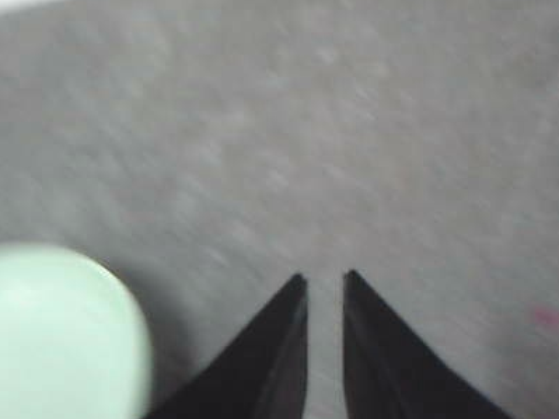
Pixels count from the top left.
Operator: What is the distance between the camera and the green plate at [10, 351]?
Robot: 11.9 inches
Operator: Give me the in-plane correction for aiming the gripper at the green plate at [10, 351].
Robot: 5.9 inches left, then 5.1 inches down
